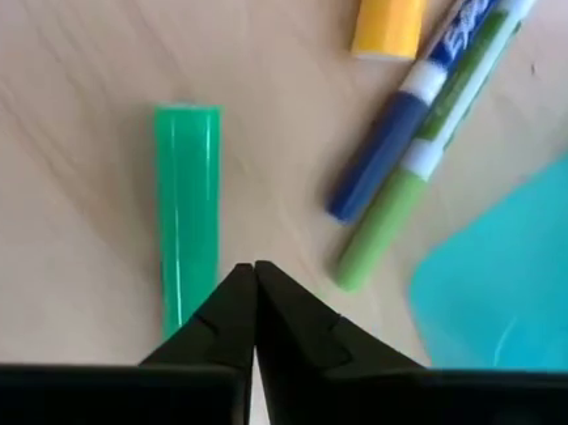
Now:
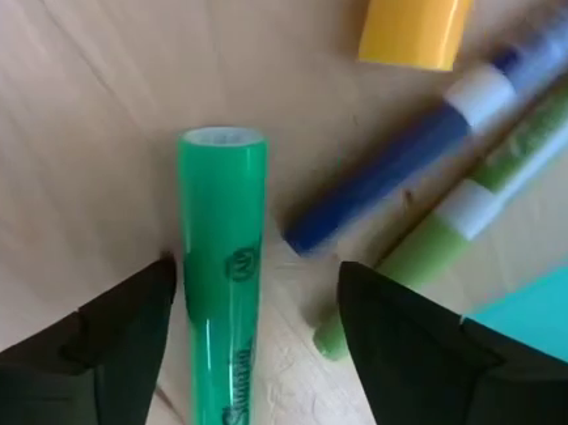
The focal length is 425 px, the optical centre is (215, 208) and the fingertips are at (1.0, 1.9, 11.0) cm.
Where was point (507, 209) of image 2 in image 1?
[445, 154]
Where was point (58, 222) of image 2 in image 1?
[132, 180]
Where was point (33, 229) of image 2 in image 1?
[112, 185]
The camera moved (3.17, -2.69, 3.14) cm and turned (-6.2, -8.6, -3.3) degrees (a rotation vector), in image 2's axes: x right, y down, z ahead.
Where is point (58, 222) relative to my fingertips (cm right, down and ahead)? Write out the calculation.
Match in image 1: (132, 180)
Lens distortion: small
Without the rotation = (132, 180) rotated by (6.2, 8.6, 3.3) degrees = (199, 131)
Parallax in x = 199 - 58 = 141 px
Pixels from centre = 199 - 215 = -16 px
Depth = (focal length * move right - pixels from centre * move ahead) / parallax = (425 * 3.17 - (-16) * 3.14) / 141 = (1347.25 - (-50.24)) / 141 = 1397.49 / 141 = 9.9 cm
Right of the camera = (x - centre x) * depth / focal length = (58 - 215) * 9.9 / 425 = -3.7 cm
Down from the camera = (y - centre y) * depth / focal length = (222 - 208) * 9.9 / 425 = 0.3 cm
From the fingertips = (right, down, depth) - fingertips = (-3.7, 0.3, 9.9) - (1.0, 1.9, 11.0) = (-4.7, -1.6, -1.1) cm
Would the fingertips close on that exact spot? no
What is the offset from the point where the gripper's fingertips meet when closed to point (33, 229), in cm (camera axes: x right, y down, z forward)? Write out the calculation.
Match in image 1: (112, 185)
Lens distortion: small
Without the rotation = (112, 185) rotated by (6.2, 8.6, 3.3) degrees = (180, 135)
Parallax in x = 180 - 33 = 147 px
Pixels from centre = 180 - 215 = -35 px
Depth = (focal length * move right - pixels from centre * move ahead) / parallax = (425 * 3.17 - (-35) * 3.14) / 147 = (1347.25 - (-109.9)) / 147 = 1457.15 / 147 = 9.9 cm
Right of the camera = (x - centre x) * depth / focal length = (33 - 215) * 9.9 / 425 = -4.2 cm
Down from the camera = (y - centre y) * depth / focal length = (229 - 208) * 9.9 / 425 = 0.5 cm
From the fingertips = (right, down, depth) - fingertips = (-4.2, 0.5, 9.9) - (1.0, 1.9, 11.0) = (-5.2, -1.4, -1.1) cm
Would the fingertips close on that exact spot? no
